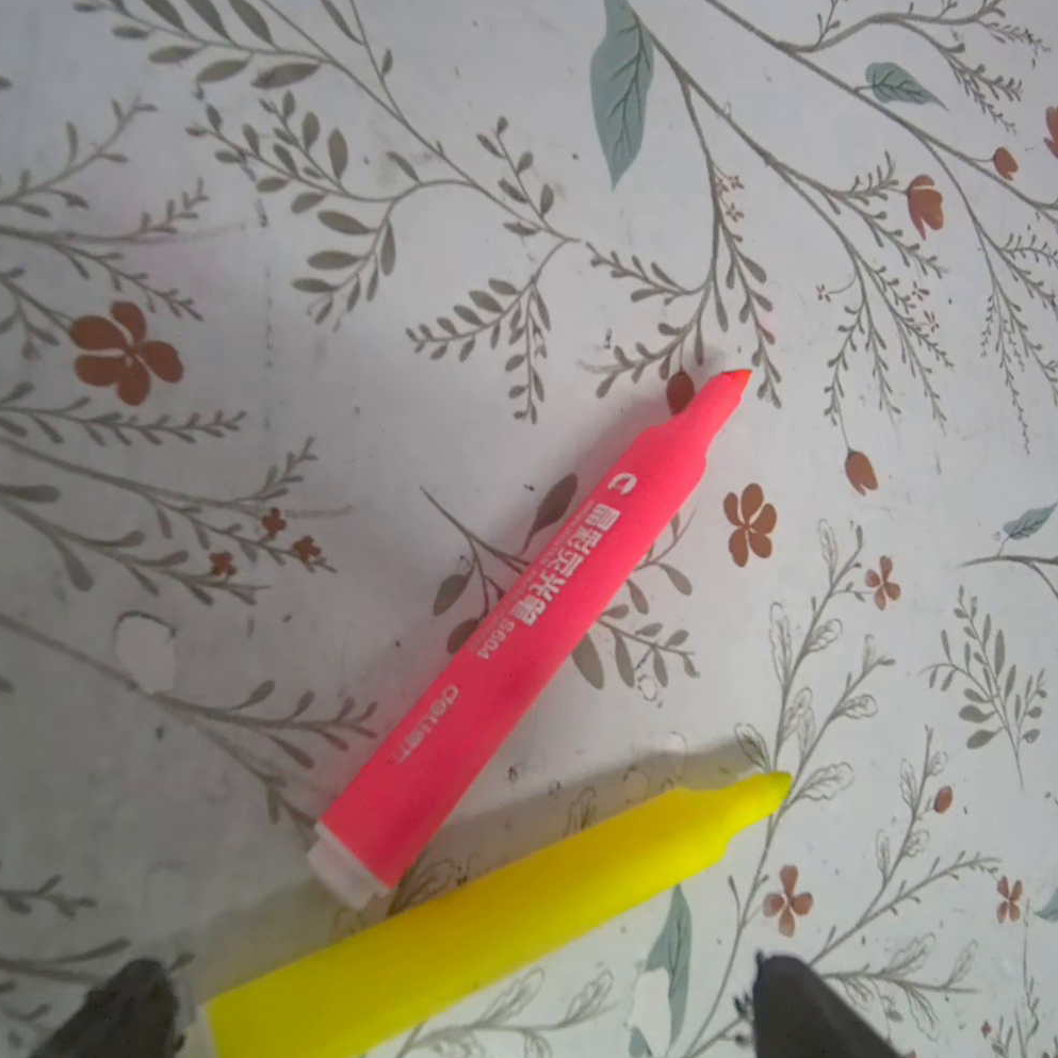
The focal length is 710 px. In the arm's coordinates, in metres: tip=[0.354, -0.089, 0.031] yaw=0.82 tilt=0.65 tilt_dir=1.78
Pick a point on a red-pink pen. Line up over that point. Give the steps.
Red-pink pen: at (529, 629)
Going straight down, the gripper lands at: (411, 937)
Error right in the image ≈ 0.020 m
Error up in the image ≈ 0.046 m
Image right, in the arm's axes = (cos(yaw), sin(yaw)) = (cos(0.82), sin(0.82)) = (0.682, 0.731)
Image up, in the arm's axes = (-sin(yaw), cos(yaw)) = (-0.731, 0.682)
Move = error right × image right + error up × image up = 0.020 × (0.682, 0.731) + 0.046 × (-0.731, 0.682) = (-0.020, 0.046) m
New position = tip + move = (0.354, -0.089) + (-0.020, 0.046) = (0.334, -0.043) m
Length of the move = √((-0.020)² + 0.046²) = 0.050 m
Lined up to begin with (within 0.02 m)? 0.050 ≥ 0.02, so no
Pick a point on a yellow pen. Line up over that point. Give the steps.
Yellow pen: at (493, 916)
Going straight down, the gripper lands at: (411, 937)
Error right in the image ≈ 0.014 m
Error up in the image ≈ 0.001 m
Image right, in the arm's axes = (cos(yaw), sin(yaw)) = (cos(0.82), sin(0.82)) = (0.682, 0.731)
Image up, in the arm's axes = (-sin(yaw), cos(yaw)) = (-0.731, 0.682)
Move = error right × image right + error up × image up = 0.014 × (0.682, 0.731) + 0.001 × (-0.731, 0.682) = (0.009, 0.011) m
New position = tip + move = (0.354, -0.089) + (0.009, 0.011) = (0.363, -0.078) m
Length of the move = √(0.009² + 0.011²) = 0.014 m
Lined up to begin with (within 0.02 m)? 0.014 < 0.02, so yes
